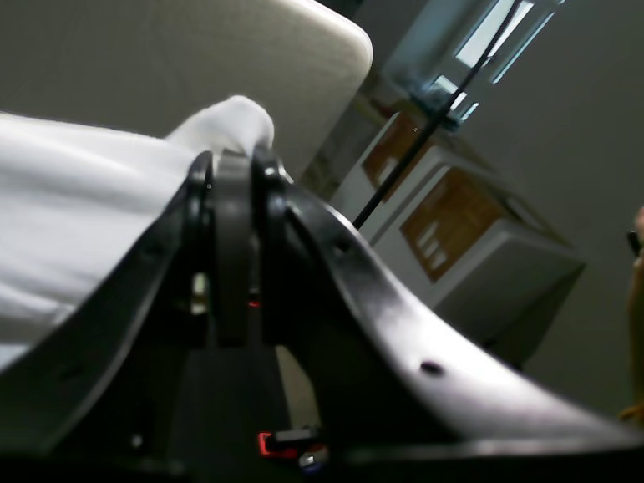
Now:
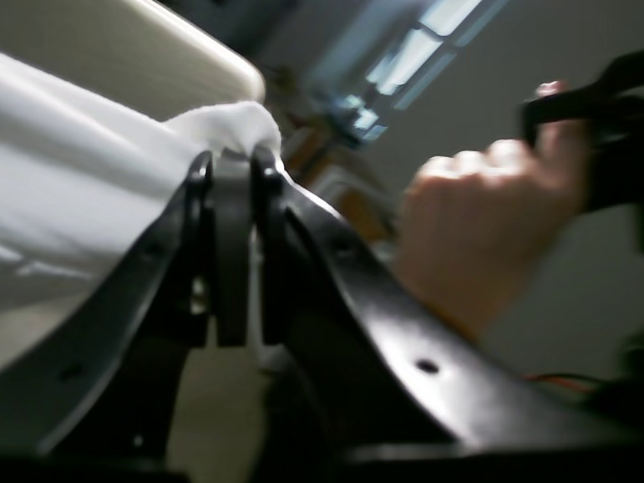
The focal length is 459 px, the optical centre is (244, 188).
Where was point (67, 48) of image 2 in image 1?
[183, 28]
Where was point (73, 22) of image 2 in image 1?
[187, 1]
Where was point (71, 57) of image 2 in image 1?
[187, 36]
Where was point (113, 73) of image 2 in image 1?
[227, 48]
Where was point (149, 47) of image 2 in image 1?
[259, 17]
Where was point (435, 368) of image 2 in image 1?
on the gripper
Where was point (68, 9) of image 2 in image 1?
out of view
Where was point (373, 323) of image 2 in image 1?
on the gripper
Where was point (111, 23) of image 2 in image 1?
out of view
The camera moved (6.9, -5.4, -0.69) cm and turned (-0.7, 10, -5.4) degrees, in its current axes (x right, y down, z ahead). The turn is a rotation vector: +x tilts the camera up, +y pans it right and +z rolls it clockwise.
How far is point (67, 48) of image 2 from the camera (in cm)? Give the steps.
Match in image 1: (183, 28)
Lens distortion: small
Corrected for the turn = (183, 28) rotated by (0.7, -10, 5.4) degrees = (115, 7)
Disparity in x = 115 - 67 = 48 px
Pixels from centre = 115 - 244 = -129 px
Depth = (focal length * move right - pixels from centre * move ahead) / disparity = (459 * 6.9 - (-129) * (-0.69)) / 48 = (3167.1 - 89.01) / 48 = 3078.09 / 48 = 64.1 cm
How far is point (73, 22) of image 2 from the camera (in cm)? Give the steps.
Match in image 1: (187, 1)
Lens distortion: small
Corrected for the turn = (187, 1) rotated by (0.7, -10, 5.4) degrees = (122, -21)
Disparity in x = 122 - 73 = 49 px
Pixels from centre = 122 - 244 = -122 px
Depth = (focal length * move right - pixels from centre * move ahead) / disparity = (459 * 6.9 - (-122) * (-0.69)) / 49 = (3167.1 - 84.18) / 49 = 3082.92 / 49 = 62.9 cm
